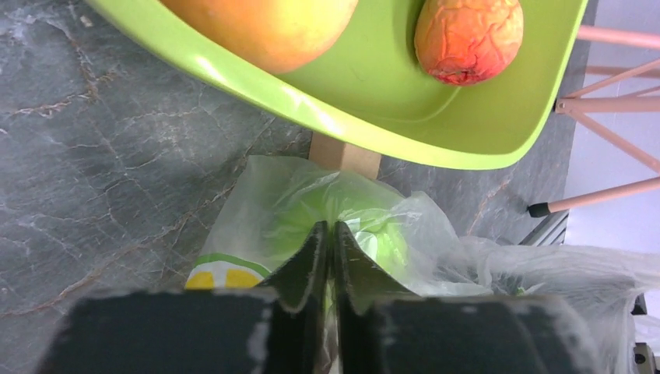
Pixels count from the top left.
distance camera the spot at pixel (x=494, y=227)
Close to 41.1 cm.
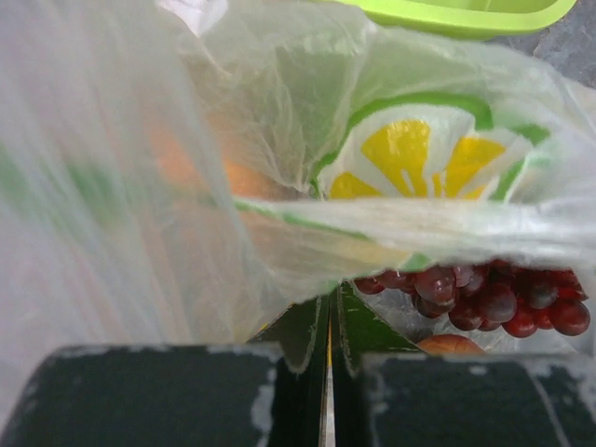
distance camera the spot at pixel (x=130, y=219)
Close to 21.2 cm.
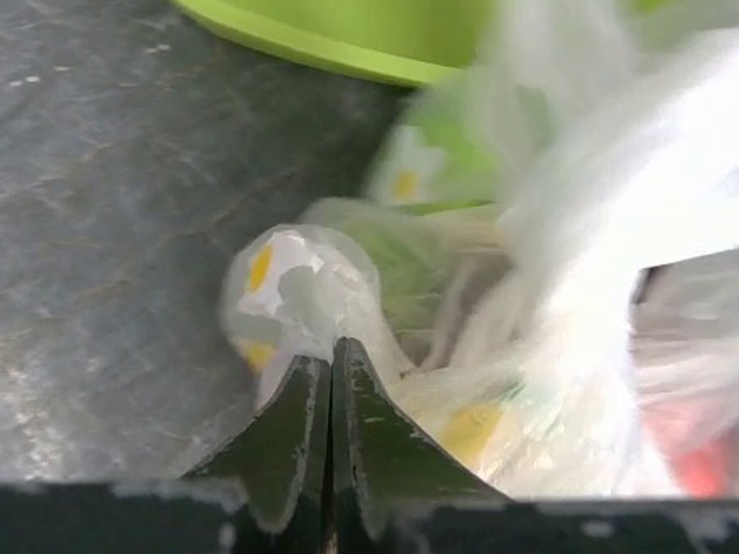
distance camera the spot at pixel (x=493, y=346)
Close to 15.2 cm.
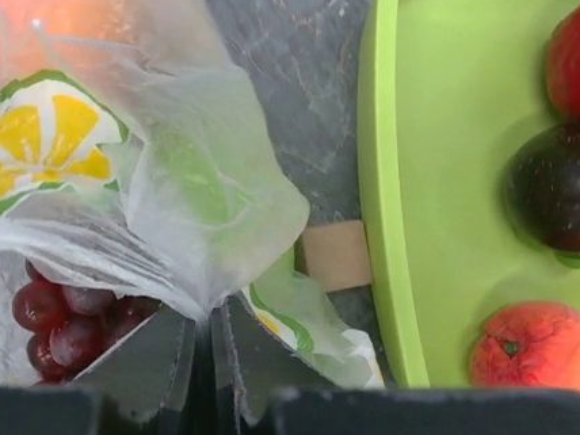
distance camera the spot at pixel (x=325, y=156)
Close to 30.7 cm.
